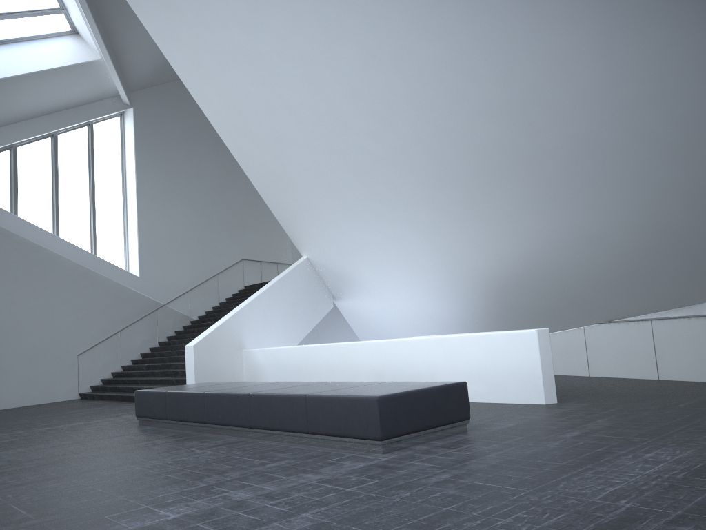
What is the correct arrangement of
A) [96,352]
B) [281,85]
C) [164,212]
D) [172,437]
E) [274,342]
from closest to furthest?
[172,437] → [281,85] → [274,342] → [96,352] → [164,212]

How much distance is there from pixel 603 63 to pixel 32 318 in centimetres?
1580

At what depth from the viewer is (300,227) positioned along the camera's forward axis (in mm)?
17092

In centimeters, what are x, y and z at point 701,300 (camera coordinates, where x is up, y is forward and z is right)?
(-59, 1019, 581)

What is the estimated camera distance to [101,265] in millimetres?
19141

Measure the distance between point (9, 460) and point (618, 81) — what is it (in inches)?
351

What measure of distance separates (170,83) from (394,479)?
20.9 m

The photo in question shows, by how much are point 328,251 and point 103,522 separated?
1323cm

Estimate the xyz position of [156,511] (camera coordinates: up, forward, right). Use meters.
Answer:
(-1.83, 4.55, -1.46)

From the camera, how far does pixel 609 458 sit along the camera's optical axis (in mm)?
5138

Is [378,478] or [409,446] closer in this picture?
[378,478]

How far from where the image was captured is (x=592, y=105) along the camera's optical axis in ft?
27.2

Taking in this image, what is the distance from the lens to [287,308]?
17093 millimetres

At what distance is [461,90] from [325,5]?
8.29 feet

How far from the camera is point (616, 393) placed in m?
9.65

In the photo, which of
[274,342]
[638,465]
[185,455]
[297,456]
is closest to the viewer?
[638,465]

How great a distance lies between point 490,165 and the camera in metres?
10.5

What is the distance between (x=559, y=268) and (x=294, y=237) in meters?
8.46

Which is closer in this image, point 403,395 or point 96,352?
point 403,395

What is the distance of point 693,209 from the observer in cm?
874

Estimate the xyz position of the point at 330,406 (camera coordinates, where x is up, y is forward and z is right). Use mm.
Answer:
(-1523, 6603, -242)

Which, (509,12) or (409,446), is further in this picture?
(509,12)

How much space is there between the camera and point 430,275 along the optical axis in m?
15.0
